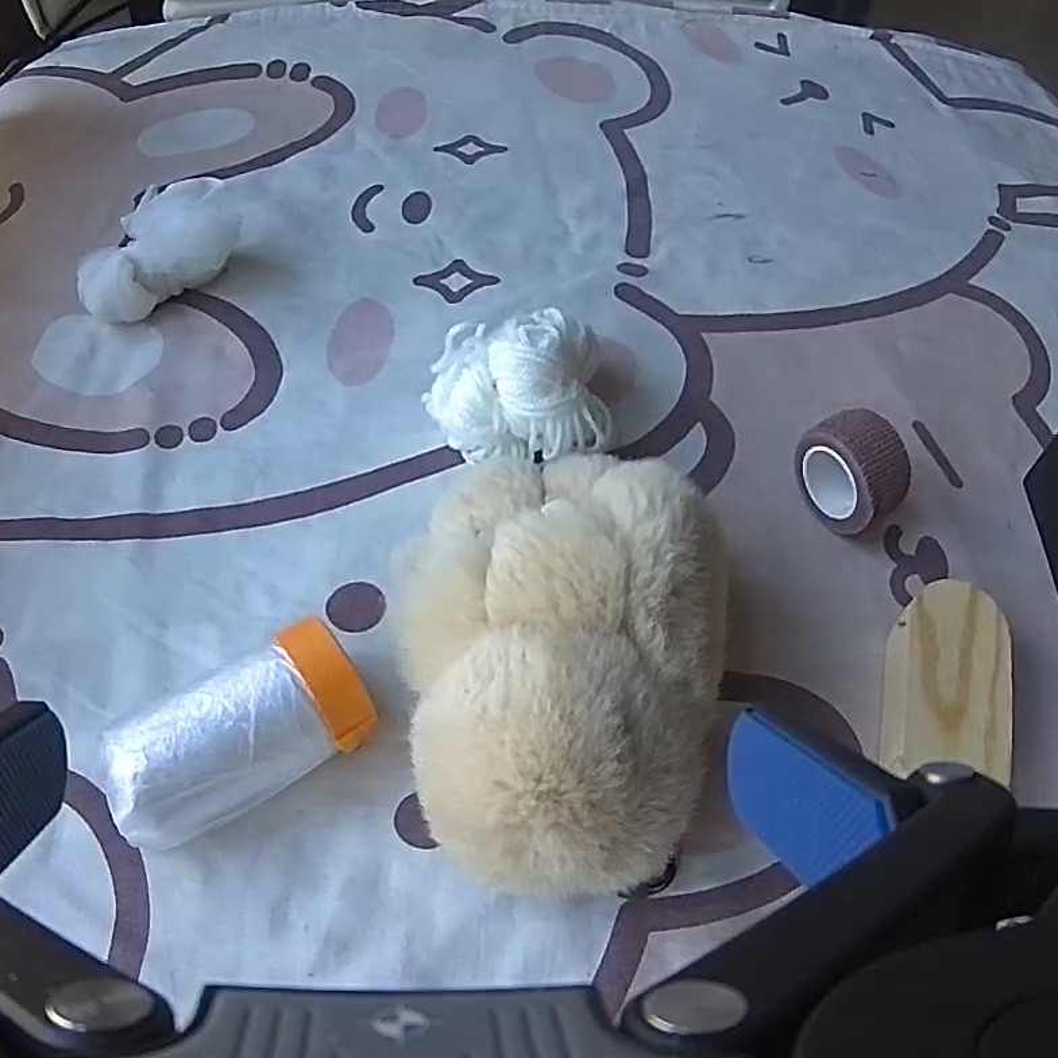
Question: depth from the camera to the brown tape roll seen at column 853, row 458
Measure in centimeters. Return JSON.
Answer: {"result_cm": 34.0}

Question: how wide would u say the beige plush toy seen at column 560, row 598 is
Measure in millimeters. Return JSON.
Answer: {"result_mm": 94}

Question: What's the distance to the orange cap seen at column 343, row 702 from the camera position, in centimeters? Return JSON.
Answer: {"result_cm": 30.4}

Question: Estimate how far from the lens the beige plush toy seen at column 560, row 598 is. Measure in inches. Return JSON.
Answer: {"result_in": 11.0}

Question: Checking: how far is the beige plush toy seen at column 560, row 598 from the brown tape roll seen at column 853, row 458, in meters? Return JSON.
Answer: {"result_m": 0.140}

